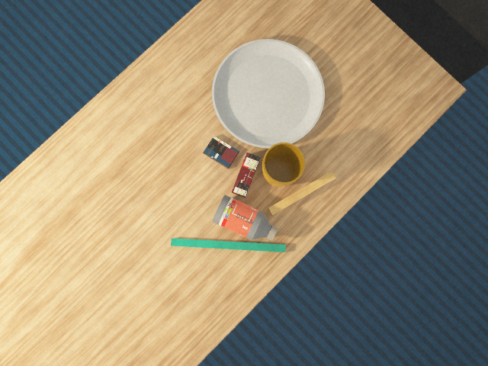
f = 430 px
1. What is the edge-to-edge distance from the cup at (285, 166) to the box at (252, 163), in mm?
10 millimeters
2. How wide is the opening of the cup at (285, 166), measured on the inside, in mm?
78 millimeters
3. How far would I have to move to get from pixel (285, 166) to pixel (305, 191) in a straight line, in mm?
73 millimeters
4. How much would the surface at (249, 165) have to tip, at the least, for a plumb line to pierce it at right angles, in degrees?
0 degrees
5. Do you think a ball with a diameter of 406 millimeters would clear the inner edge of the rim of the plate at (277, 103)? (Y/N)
N
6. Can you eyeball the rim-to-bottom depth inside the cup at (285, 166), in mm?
95 millimeters
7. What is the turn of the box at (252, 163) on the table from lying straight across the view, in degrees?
69 degrees
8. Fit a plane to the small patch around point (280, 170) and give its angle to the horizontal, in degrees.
0 degrees
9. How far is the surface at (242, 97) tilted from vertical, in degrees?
90 degrees
